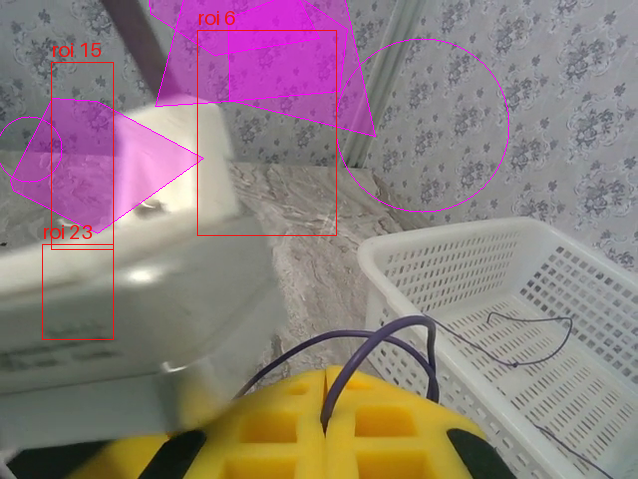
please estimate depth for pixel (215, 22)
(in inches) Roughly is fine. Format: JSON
{"estimate_in": 21}
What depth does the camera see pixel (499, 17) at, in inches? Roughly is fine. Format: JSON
{"estimate_in": 22}
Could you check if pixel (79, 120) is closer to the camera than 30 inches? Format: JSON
{"estimate": true}
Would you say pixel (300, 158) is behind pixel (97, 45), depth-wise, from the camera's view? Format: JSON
{"estimate": true}
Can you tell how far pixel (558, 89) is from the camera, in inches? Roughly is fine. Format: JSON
{"estimate_in": 20}
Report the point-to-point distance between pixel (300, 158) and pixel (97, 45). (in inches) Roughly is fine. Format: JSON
{"estimate_in": 15}
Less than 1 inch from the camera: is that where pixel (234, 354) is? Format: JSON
{"estimate": false}
